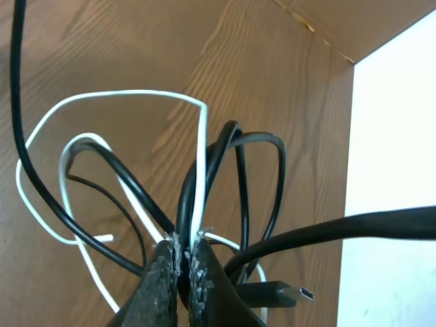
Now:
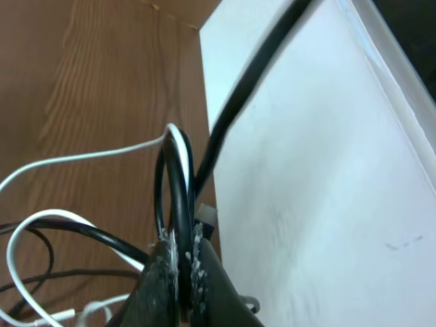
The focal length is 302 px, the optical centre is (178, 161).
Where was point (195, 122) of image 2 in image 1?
[332, 174]
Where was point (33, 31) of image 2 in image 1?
[178, 27]
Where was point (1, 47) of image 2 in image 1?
[142, 37]
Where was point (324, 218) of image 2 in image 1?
out of view
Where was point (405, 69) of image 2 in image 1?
out of view
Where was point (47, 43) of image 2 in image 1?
[189, 43]
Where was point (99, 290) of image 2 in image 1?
out of view
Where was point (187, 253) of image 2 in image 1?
on the gripper
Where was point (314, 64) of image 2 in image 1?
out of view
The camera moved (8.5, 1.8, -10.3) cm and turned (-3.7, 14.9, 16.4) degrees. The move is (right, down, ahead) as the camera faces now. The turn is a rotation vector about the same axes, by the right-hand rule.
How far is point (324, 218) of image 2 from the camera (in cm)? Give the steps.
Same point in image 1: out of view, so can't triangulate
Depth by eye: about 40.3 cm
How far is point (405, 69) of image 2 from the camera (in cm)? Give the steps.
Same point in image 1: out of view, so can't triangulate
Depth by eye: about 38.8 cm
